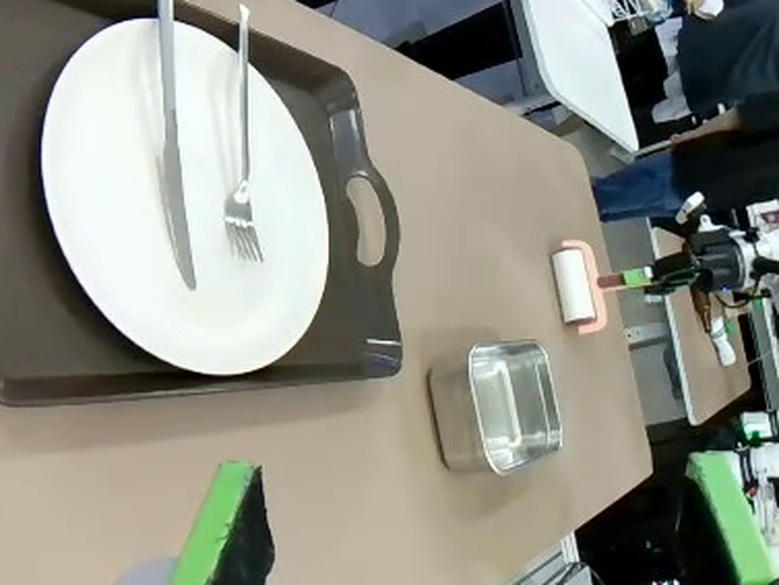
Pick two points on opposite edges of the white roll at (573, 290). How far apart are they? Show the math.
Actual size ~ 10.6 cm
Edges: (566, 249), (580, 322)
Apparent size = sqrt((580 - 566)**2 + (322 - 249)**2) = 74 px
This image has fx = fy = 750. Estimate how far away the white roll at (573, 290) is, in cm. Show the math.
Distance = focal length * actual size / apparent size = 750 * 10.6 / 74 = 107.4 cm
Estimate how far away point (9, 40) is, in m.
0.39
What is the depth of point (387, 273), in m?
0.67
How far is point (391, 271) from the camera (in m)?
0.67
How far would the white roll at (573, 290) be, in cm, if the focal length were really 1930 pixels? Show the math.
Distance = focal length * actual size / apparent size = 1930 * 10.6 / 74 = 276.5 cm
